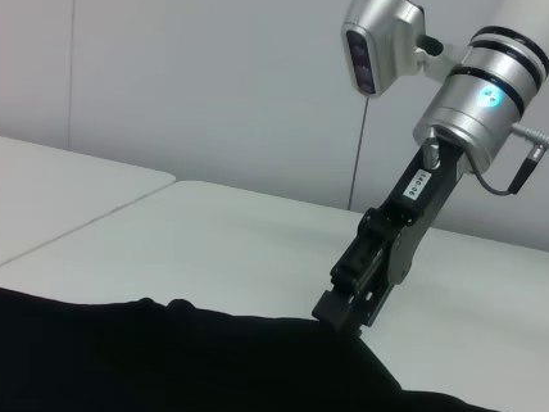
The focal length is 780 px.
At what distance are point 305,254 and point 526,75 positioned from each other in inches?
10.68

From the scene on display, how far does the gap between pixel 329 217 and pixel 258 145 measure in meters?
0.13

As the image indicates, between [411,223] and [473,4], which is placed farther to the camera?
[473,4]

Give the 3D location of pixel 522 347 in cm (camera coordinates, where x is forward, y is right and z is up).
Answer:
(59.0, 18.4, -10.5)

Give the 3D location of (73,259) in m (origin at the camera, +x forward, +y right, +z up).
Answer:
(0.634, -0.165, -0.044)

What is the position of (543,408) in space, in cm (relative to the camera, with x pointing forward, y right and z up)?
(50.4, 17.0, -12.9)

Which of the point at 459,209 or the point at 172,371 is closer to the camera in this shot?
the point at 172,371

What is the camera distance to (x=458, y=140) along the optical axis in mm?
509

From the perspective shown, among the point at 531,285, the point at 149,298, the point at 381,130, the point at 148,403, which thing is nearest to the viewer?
the point at 148,403

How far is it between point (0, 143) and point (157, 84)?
21.1 centimetres

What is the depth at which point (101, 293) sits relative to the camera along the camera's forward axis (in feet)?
1.90

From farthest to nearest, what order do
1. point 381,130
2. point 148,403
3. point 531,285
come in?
point 381,130 → point 531,285 → point 148,403

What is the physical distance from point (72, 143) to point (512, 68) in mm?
605

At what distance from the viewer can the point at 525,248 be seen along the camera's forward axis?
836mm

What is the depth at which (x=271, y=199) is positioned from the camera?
88.5cm

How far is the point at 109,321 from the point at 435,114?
10.07 inches

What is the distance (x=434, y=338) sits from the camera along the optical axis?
1.915 ft

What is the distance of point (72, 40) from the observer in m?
0.93

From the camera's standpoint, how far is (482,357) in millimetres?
563

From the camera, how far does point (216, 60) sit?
0.90m

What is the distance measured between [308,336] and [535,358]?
0.17 metres

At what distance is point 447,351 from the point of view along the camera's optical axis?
1.853 feet
